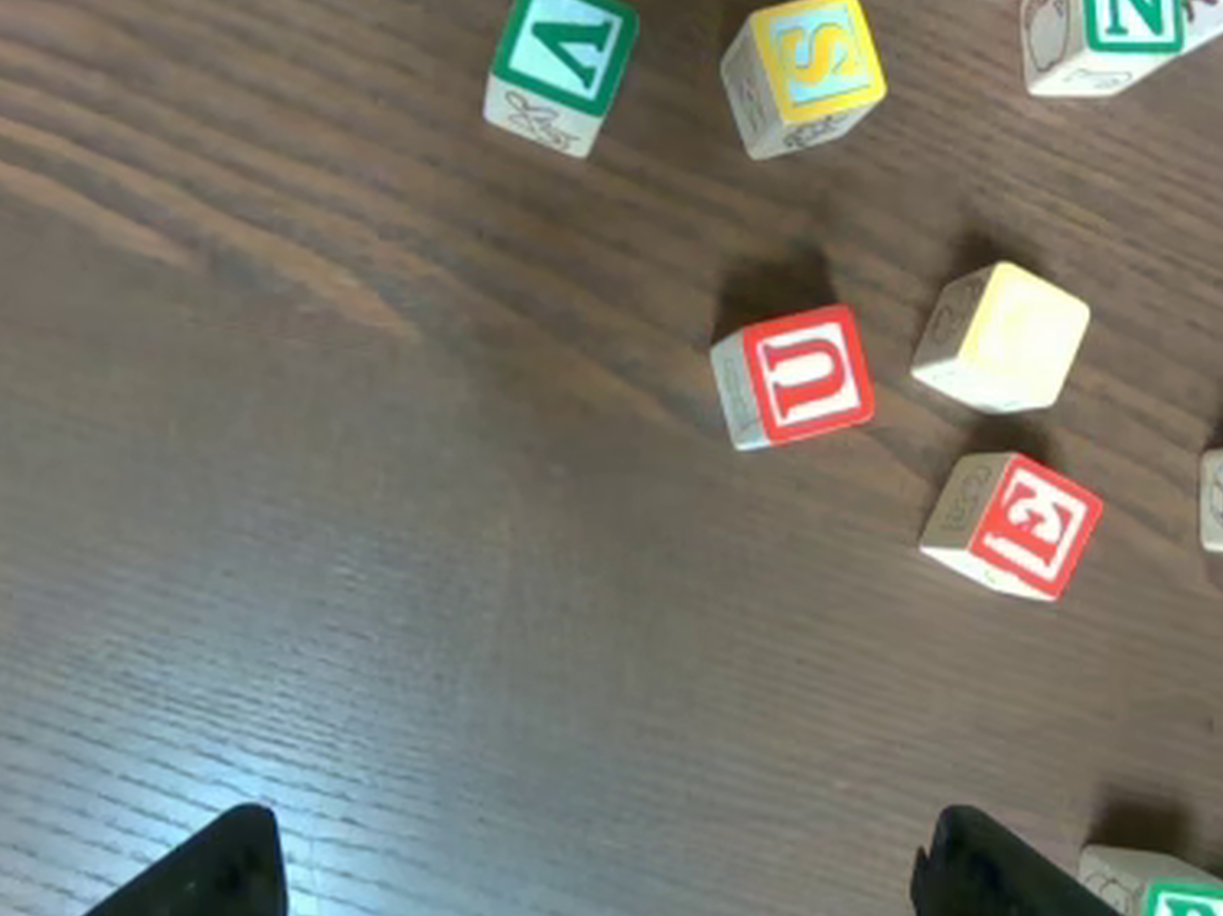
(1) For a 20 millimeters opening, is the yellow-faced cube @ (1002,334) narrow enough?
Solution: No.
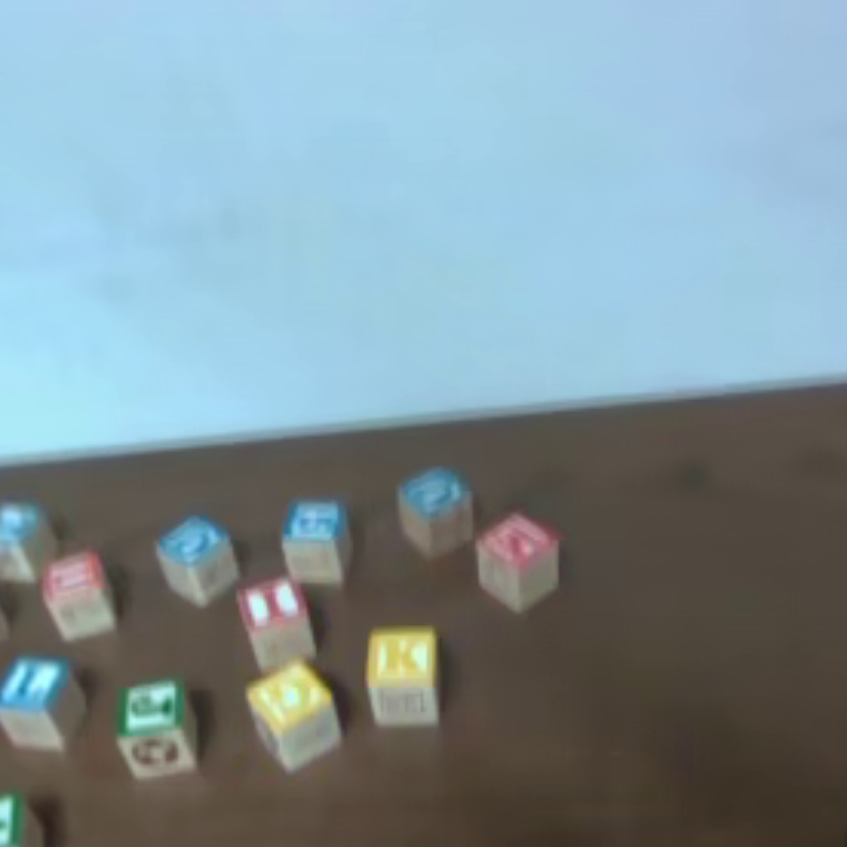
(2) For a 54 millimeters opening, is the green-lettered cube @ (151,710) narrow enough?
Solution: Yes.
